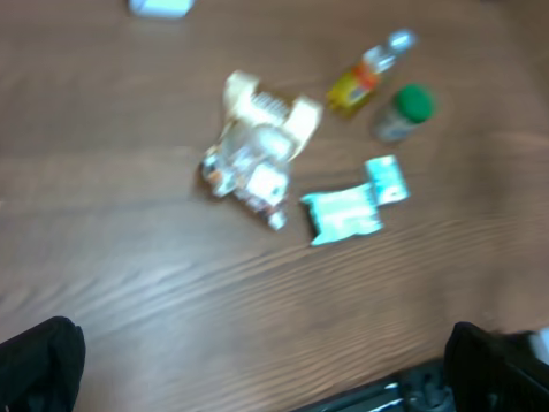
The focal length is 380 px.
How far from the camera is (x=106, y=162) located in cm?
47.8

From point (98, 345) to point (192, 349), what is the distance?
0.107 metres

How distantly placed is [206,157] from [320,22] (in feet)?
1.286

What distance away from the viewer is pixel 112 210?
0.462 meters

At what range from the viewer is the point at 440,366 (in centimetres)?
53.5

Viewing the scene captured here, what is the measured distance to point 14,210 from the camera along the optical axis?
16.55 inches

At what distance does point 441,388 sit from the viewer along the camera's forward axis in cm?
52.1

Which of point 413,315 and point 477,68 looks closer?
point 413,315

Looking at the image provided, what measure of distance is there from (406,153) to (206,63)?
0.382 metres

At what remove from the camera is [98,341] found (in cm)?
41.2

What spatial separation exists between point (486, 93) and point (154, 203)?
750 mm

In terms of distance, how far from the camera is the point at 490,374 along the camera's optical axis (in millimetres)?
79

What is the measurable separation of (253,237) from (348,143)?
245 mm

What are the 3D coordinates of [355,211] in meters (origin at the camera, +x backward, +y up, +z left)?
(-0.571, -0.008, -0.121)

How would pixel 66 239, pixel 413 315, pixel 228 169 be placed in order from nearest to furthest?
pixel 66 239 < pixel 228 169 < pixel 413 315

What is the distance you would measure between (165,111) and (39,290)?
0.933 feet

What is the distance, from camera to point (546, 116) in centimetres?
88.7

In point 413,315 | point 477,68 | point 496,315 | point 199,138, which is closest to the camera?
point 199,138

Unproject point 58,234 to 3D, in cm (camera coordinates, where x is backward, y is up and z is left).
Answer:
(-43.1, -3.3, 25.6)

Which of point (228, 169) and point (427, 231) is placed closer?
point (228, 169)

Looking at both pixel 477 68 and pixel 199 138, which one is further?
pixel 477 68

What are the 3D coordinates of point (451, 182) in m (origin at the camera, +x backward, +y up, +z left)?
(-0.703, 0.044, -0.327)

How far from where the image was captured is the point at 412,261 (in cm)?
61.2
